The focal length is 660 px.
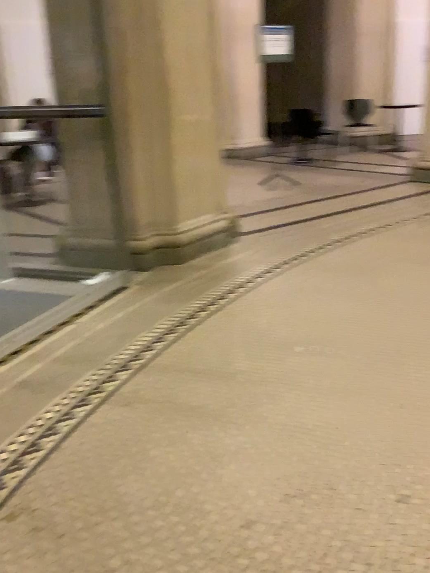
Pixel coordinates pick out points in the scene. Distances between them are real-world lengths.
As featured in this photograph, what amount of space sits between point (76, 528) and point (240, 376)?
3.82 ft

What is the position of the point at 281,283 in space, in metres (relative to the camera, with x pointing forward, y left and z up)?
(4.28, -0.43, 0.02)

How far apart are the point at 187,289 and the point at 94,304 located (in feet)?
2.00

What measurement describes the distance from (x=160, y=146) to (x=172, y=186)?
32 centimetres

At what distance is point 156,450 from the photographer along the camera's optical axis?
8.04 feet

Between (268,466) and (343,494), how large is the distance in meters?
0.30

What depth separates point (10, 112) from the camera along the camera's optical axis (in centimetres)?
446

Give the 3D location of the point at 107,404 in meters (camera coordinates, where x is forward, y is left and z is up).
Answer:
(2.82, 0.46, -0.50)

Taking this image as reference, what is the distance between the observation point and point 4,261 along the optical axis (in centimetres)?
486

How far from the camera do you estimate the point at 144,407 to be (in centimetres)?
278

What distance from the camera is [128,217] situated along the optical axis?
4825mm

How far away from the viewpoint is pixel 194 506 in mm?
2125

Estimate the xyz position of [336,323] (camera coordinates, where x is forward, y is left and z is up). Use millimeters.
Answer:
(3573, -665, -202)

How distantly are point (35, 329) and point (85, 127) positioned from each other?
5.74 ft

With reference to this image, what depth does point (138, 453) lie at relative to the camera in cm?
244

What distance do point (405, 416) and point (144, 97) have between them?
309 cm

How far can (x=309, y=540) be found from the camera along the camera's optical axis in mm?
1940

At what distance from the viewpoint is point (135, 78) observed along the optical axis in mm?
4634
